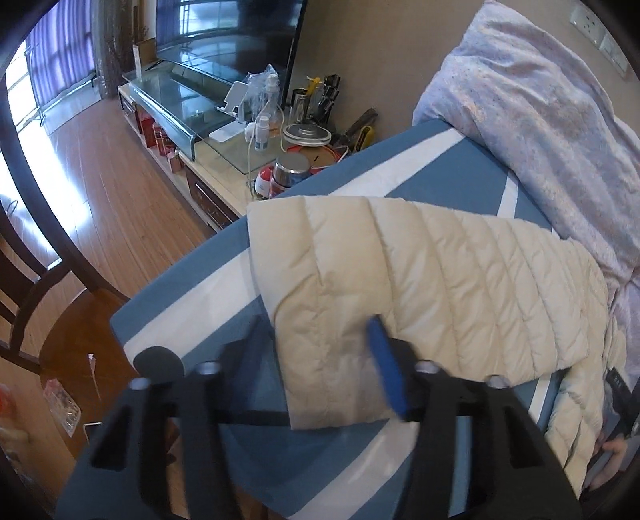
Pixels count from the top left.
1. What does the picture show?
A black gripper reaches over a cream quilted garment laid on a blue-and-white striped surface, with a cluttered TV stand and a wooden chair nearby.
2. how much farther is the blue-and-white striped bed at (452, 176) compared to the point at (441, 210)
(in centimetres) Just the number.
8.6
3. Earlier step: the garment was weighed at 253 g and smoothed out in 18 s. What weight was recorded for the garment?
253 g
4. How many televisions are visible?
One
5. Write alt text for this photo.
A robotic gripper above a cream puffer-style garment in a living room.
